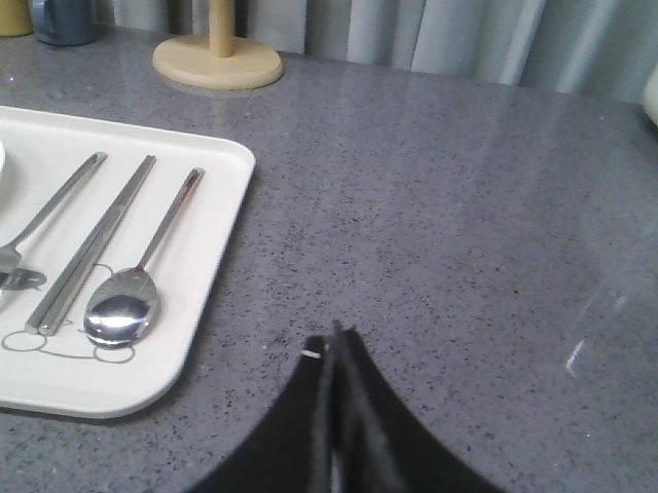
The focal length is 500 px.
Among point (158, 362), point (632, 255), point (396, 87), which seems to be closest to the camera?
point (158, 362)

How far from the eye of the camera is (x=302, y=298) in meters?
0.32

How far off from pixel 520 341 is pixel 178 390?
0.660 ft

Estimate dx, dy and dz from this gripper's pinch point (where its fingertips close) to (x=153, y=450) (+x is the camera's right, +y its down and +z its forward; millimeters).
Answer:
(-81, 65, 114)

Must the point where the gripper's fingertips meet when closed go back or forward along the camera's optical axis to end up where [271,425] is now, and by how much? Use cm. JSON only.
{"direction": "back", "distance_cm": 3.9}

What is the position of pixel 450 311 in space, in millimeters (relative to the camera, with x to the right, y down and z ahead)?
(80, 49, 324)

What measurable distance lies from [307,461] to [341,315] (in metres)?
0.24

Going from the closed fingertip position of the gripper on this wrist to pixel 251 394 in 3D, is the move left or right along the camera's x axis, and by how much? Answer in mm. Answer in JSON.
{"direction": "left", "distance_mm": 41}

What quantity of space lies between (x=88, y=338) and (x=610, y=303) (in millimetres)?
330

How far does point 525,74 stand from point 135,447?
64.3 cm

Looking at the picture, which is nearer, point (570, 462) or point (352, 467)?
point (352, 467)

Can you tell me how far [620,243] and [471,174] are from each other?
0.13 metres

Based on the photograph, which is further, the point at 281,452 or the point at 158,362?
the point at 158,362

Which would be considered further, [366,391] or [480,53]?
[480,53]

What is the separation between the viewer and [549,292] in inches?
13.84

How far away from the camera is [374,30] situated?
2.100ft

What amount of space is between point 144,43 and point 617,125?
577 mm

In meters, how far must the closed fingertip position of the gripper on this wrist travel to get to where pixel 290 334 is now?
0.18

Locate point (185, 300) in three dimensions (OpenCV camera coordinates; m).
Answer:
(-0.084, 0.039, 0.303)

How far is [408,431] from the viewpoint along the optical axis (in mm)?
74

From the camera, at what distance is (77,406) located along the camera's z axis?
228 mm

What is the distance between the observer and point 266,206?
389 mm

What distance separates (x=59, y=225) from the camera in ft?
1.12

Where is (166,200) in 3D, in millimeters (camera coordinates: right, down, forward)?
(-119, -25, 377)

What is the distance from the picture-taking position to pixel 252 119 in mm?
502

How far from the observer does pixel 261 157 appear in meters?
0.45

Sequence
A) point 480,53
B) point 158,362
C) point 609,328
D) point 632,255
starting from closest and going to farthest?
1. point 158,362
2. point 609,328
3. point 632,255
4. point 480,53
